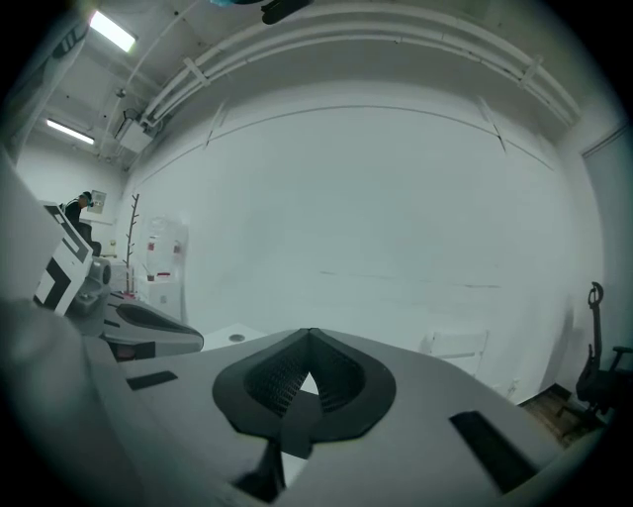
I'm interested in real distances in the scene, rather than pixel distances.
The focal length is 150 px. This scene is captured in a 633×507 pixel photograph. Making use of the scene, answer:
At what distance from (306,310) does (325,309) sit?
0.099 m

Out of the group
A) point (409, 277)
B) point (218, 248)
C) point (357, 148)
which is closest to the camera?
point (409, 277)

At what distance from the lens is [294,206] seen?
2.527 feet

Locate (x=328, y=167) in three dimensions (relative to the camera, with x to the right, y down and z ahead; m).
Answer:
(0.076, -0.462, 0.745)

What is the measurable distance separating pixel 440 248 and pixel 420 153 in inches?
20.63

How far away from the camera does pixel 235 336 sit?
0.545 metres

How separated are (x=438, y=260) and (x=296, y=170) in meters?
0.878

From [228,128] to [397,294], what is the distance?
5.908 ft

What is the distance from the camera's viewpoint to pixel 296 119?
837 mm

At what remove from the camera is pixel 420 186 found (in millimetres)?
622

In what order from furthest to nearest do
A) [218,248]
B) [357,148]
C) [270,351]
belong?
[218,248], [357,148], [270,351]

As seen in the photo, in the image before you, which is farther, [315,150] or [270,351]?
[315,150]

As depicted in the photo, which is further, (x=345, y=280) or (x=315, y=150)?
(x=315, y=150)

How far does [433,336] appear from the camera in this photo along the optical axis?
1.747 ft

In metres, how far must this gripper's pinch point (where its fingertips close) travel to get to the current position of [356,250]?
0.608

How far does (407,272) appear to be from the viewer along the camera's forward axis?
24.03 inches

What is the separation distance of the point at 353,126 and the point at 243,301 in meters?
1.240

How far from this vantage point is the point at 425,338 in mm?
555

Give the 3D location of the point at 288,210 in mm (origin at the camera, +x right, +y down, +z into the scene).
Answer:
(-142, -227, 776)

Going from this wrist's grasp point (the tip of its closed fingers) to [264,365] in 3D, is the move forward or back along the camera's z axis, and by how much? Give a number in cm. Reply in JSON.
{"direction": "back", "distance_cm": 4.4}

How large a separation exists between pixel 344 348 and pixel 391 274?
0.644m

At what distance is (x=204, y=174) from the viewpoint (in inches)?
39.66

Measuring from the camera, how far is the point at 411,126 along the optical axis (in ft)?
2.123

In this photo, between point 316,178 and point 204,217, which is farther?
point 204,217

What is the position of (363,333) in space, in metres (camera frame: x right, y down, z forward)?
(0.228, 0.377, 0.631)

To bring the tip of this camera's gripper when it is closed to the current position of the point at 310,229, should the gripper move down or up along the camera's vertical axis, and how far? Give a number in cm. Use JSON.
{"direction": "up", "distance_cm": 17.1}

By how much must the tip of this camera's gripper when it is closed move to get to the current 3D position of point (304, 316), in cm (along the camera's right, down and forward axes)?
(-4.6, 26.3, 59.8)
